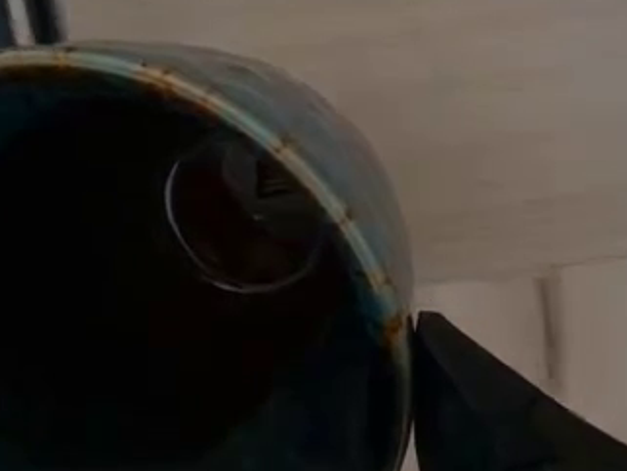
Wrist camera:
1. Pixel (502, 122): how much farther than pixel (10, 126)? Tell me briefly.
With pixel (10, 126) set to zero depth, pixel (502, 122) sits at 2 in.
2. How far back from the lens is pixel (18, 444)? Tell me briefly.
The depth of pixel (18, 444) is 5 in.
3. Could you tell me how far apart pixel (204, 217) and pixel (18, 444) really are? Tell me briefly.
Pixel (204, 217) and pixel (18, 444) sit about 3 in from each other.
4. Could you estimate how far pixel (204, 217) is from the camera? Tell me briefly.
The distance from the camera to pixel (204, 217) is 7 in.
